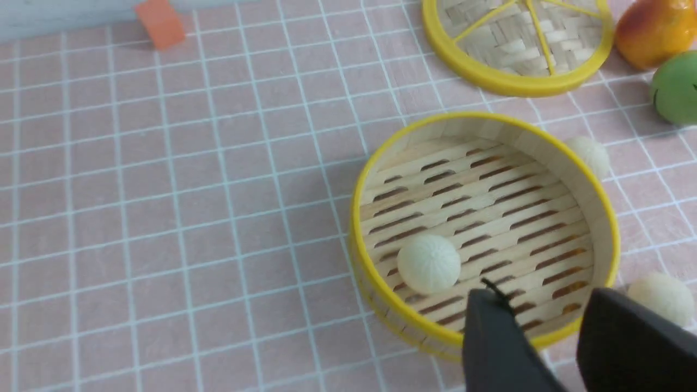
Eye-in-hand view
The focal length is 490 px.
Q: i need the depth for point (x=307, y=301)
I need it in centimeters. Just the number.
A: 43.2
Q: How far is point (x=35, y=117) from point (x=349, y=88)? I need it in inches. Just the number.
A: 12.8
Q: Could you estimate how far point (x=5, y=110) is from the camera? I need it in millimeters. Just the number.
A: 507
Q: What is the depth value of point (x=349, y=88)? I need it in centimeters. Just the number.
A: 53.4
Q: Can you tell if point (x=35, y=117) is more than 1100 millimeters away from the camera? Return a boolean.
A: false
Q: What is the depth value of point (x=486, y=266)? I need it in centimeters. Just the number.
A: 42.4
